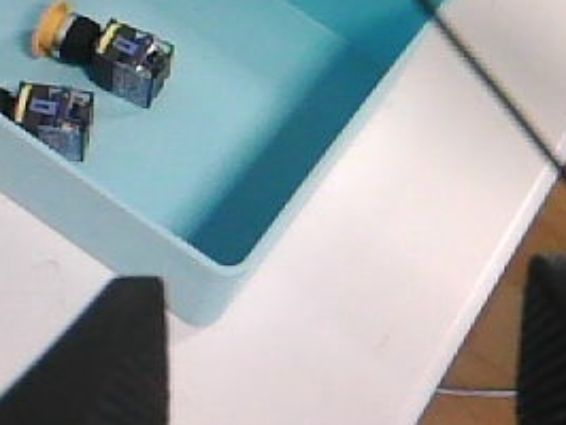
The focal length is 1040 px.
So is point (211, 353) further from the camera than 40 cm, would you say? Answer yes or no. yes
Measure point (207, 292) to point (318, 279), straight line. A rough figure will do. 10 cm
How far off is point (371, 205) from whoever took this picture? A rough figure will do. 65 cm
depth of point (250, 355) relative to point (150, 343), how much more
A rough figure will do. 48 cm
Estimate the true distance between point (250, 355) and point (45, 241). A rough figure will do. 13 cm
Which is the far one, point (318, 279) or point (207, 292)? point (318, 279)
Depth estimate for point (45, 241), please. A rough figure will do. 60 cm
